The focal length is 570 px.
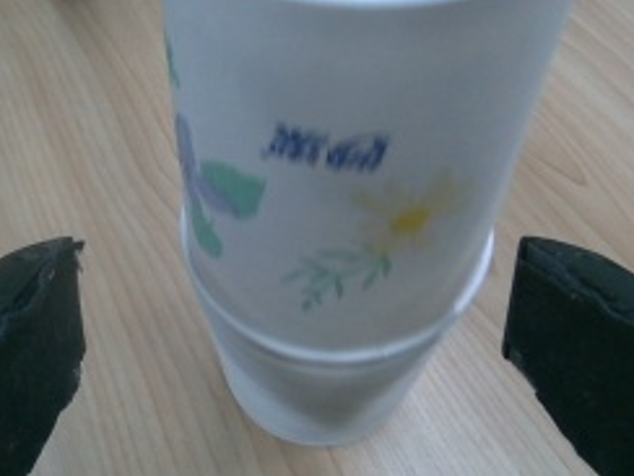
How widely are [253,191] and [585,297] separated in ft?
0.161

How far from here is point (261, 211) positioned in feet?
0.299

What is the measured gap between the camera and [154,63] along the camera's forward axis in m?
0.301

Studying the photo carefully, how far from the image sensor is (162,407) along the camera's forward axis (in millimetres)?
212

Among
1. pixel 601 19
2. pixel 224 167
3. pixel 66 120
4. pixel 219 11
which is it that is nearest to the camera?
pixel 219 11

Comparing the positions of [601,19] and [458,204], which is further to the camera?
[601,19]

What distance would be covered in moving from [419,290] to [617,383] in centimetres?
4.0

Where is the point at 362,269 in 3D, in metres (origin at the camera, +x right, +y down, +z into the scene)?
(0.007, 0.005, 0.100)

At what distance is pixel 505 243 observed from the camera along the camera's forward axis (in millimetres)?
253

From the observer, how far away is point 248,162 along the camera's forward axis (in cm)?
8.4

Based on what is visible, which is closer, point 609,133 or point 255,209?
point 255,209

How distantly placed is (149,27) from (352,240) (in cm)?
27.3

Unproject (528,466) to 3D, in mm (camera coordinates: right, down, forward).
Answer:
(74, 81, 209)

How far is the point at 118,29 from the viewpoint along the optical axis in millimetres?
313

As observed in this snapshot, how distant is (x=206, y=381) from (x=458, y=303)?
0.395 ft

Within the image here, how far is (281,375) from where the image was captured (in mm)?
140

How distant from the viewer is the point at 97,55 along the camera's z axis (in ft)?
0.994
